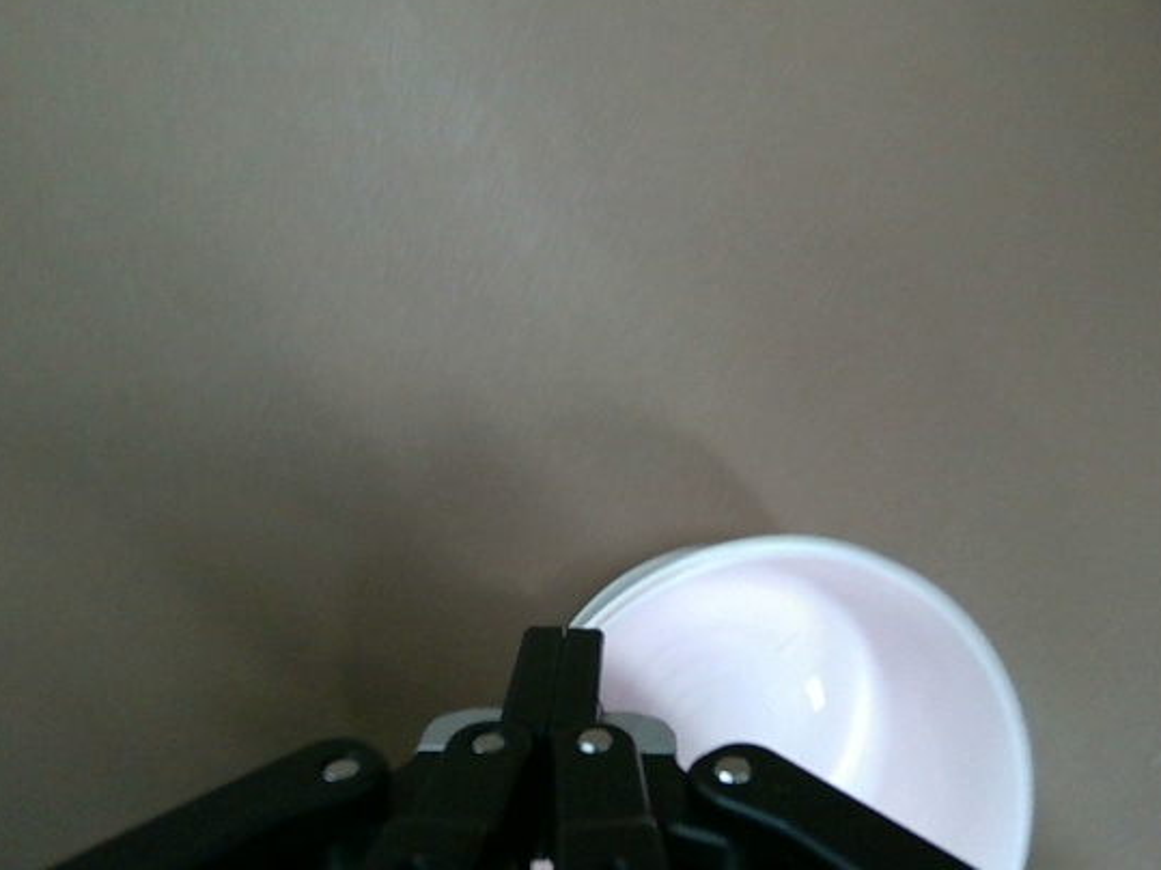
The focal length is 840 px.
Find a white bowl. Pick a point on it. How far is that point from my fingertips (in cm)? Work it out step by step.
Where the fingertips would meet: at (561, 678), depth ≈ 16.4 cm
White bowl: at (810, 649), depth ≈ 22.5 cm
Forward = object depth - fingertip depth = 22.5 - 16.4 = 6.1 cm
Right of the fingertips ≈ 6.4 cm
Down from the fingertips ≈ 1.5 cm
Distance = √(forward² + right² + down²) = √(6.1² + 6.4² + 1.5²) = 9.0 cm
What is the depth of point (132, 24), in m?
0.197
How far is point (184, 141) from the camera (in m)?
0.200
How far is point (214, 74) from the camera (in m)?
0.201
